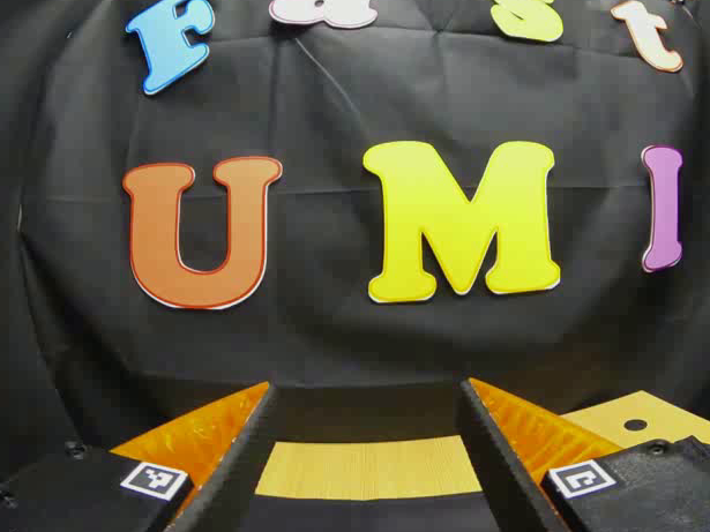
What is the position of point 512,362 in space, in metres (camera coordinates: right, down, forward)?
(0.271, 0.198, 0.587)

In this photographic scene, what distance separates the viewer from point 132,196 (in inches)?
22.68

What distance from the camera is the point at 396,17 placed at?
51.9cm

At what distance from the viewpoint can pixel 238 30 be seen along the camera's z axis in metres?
0.528

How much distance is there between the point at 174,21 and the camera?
520mm

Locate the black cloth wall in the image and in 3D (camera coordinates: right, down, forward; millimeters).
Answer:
(379, 336), at (39, 134, 606)

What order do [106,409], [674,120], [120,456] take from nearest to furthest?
[120,456] < [674,120] < [106,409]

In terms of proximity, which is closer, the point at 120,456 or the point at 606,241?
the point at 120,456

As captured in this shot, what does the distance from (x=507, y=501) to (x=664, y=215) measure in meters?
0.719

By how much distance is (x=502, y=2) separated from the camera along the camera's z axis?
1.652ft

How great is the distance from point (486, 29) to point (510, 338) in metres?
0.641

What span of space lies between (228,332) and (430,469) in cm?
44.6

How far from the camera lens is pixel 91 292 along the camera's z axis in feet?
1.895

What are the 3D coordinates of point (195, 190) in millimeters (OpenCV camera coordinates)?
(-274, -140, 578)

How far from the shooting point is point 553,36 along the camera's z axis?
0.505m

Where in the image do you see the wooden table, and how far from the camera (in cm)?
(367, 469), 57.8 cm

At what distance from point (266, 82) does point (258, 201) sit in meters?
0.236

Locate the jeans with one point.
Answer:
(367, 526)

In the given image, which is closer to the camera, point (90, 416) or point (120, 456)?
point (120, 456)

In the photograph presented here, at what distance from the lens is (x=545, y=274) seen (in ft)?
1.827
